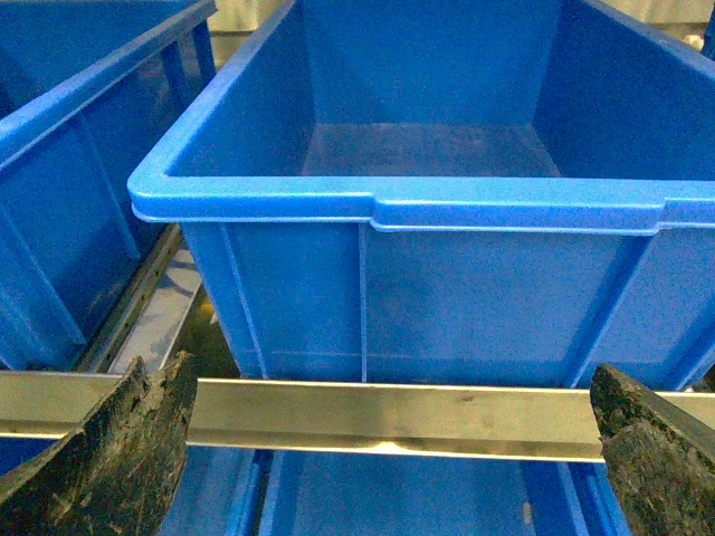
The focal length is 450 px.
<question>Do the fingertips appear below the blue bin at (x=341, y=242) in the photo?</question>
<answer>Yes.</answer>
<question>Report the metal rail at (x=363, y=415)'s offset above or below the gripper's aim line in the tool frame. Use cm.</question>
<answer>Go 15.0 centimetres down.</answer>
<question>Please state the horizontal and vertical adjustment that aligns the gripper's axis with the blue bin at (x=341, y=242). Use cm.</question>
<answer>It's 1.6 centimetres left and 2.4 centimetres down.</answer>
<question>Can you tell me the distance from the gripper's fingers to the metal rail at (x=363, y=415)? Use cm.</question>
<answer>Looks like 19.4 centimetres.</answer>
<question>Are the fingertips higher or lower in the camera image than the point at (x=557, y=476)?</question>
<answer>In the camera image, the fingertips appear higher than the point at (x=557, y=476).</answer>
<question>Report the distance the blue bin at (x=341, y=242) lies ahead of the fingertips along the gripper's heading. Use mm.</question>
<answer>The blue bin at (x=341, y=242): 115 millimetres.</answer>
